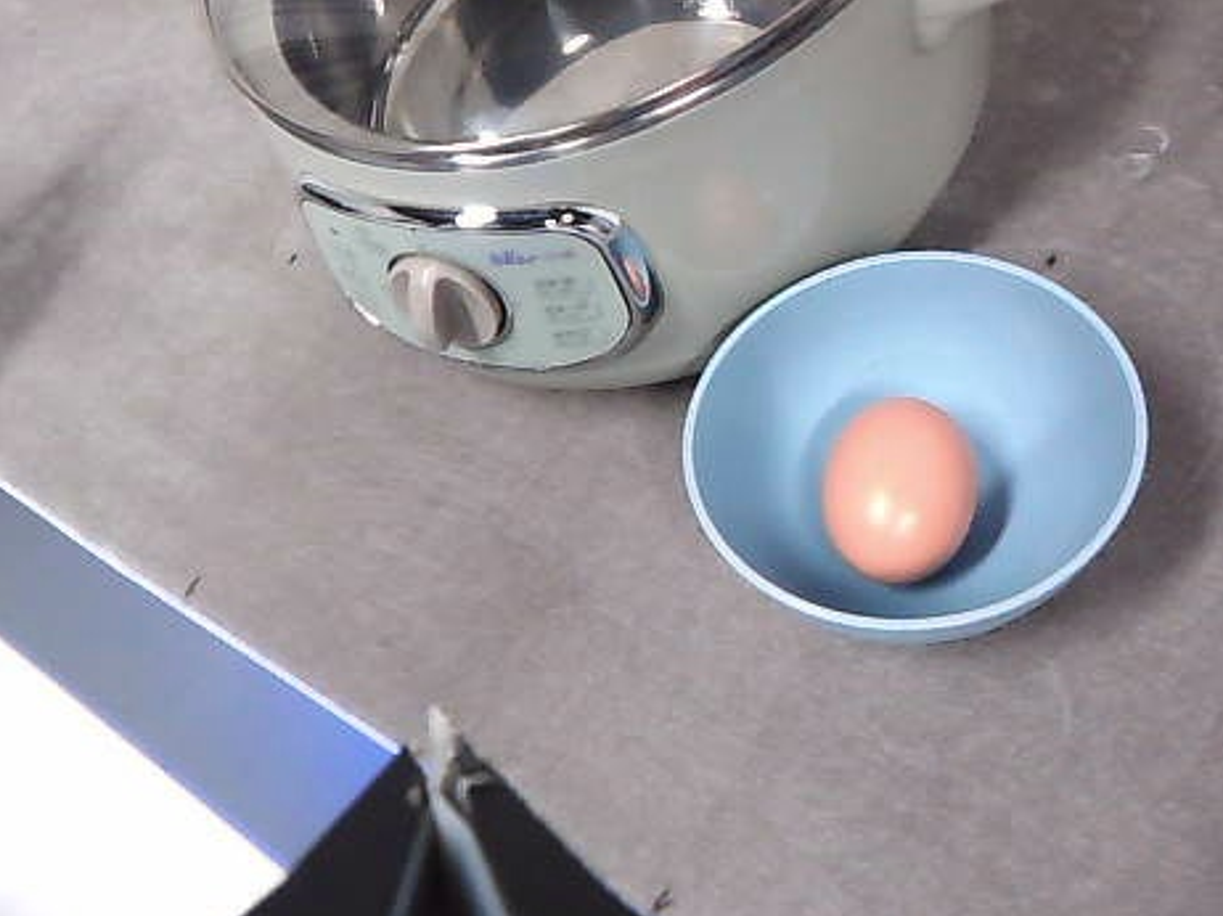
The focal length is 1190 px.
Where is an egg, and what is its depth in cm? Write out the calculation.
Pixel: (904, 464)
Edges: (901, 398), (901, 583)
Apparent span = 583 − 398 = 185 px
True span ≈ 5.6 cm
Distance = focal length × true span / apparent span = 1190 × 5.6 / 185 = 36.0 cm
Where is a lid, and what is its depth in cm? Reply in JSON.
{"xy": [432, 41], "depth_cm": 45.0}
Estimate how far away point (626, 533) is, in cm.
41.6
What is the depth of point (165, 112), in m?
0.601
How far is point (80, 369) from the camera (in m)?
0.544
